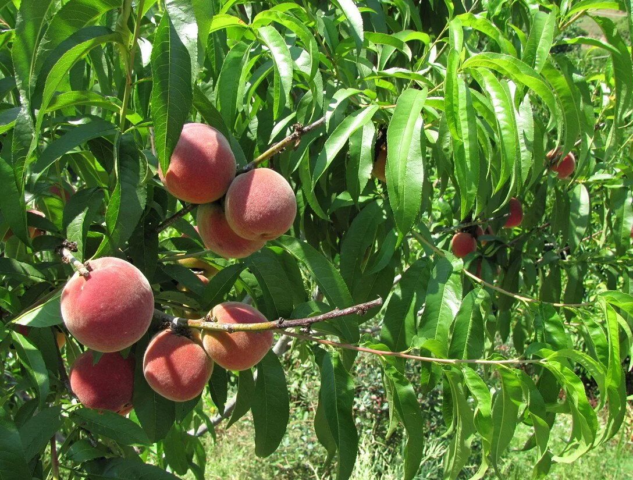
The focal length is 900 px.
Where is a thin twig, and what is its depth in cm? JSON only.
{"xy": [415, 356], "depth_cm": 83.0}
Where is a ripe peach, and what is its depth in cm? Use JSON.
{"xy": [108, 305], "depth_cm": 72.7}
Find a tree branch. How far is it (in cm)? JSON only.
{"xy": [283, 143], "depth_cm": 76.4}
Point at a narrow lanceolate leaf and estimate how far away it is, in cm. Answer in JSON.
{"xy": [462, 134], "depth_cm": 80.4}
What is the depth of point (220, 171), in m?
0.785
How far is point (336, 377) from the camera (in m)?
0.861
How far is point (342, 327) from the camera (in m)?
0.855
